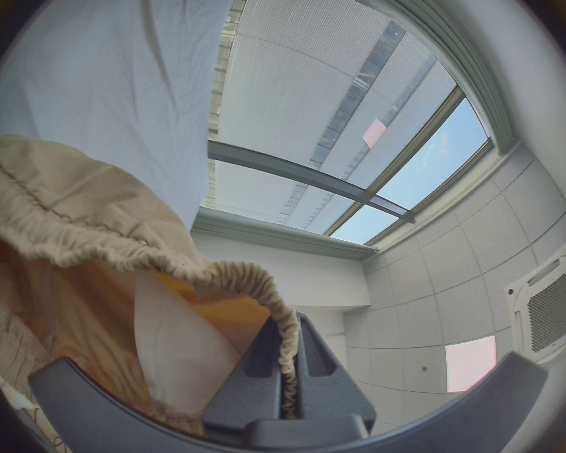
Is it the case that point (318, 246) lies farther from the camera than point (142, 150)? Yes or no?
yes

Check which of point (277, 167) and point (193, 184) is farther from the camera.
point (277, 167)

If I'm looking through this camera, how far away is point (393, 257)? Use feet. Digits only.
7.1

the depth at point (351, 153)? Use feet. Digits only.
4.3

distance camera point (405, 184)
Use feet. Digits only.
5.2

